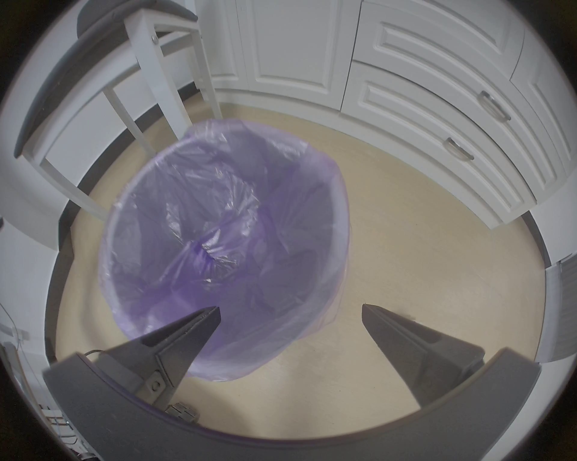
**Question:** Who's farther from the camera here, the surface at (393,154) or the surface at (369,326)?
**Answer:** That would be the surface at (393,154).

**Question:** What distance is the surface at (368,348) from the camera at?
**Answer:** It's about 259 millimeters away.

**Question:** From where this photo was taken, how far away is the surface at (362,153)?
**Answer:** Around 472 millimeters.

